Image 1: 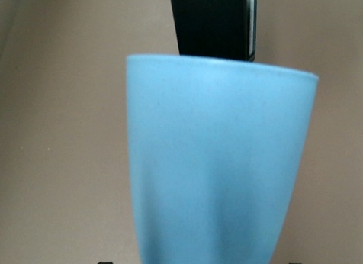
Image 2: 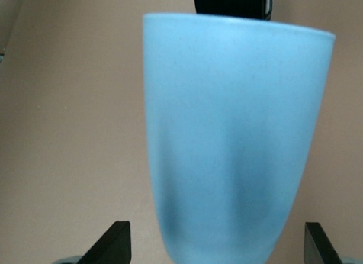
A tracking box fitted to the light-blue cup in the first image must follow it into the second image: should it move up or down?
Up.
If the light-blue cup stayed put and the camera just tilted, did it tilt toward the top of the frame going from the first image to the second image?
No.
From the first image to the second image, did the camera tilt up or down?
Down.
